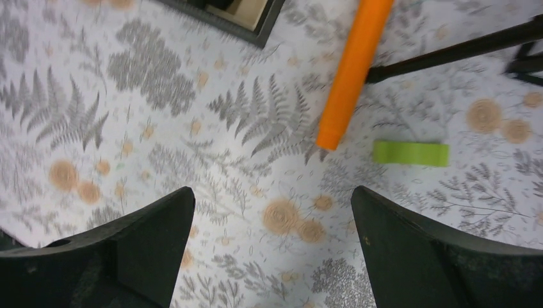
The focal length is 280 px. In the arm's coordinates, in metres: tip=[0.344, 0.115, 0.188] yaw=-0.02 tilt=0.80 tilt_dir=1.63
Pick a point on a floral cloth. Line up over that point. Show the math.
Floral cloth: pixel (150, 107)
Where the gripper would land: (287, 159)
Error right in the image ≈ -0.171 m
Error up in the image ≈ 0.065 m
Image right, in the arm's axes = (cos(yaw), sin(yaw)) = (cos(-0.02), sin(-0.02)) = (1.000, -0.020)
Image up, in the arm's axes = (-sin(yaw), cos(yaw)) = (0.020, 1.000)
Move = error right × image right + error up × image up = -0.171 × (1.000, -0.020) + 0.065 × (0.020, 1.000) = (-0.170, 0.068) m
Target = tip + move = (0.344, 0.115) + (-0.170, 0.068) = (0.174, 0.183) m
Length of the move = √((-0.170)² + 0.068²) = 0.183 m
Lined up already (within 0.02 m)? 0.183 ≥ 0.02, so no
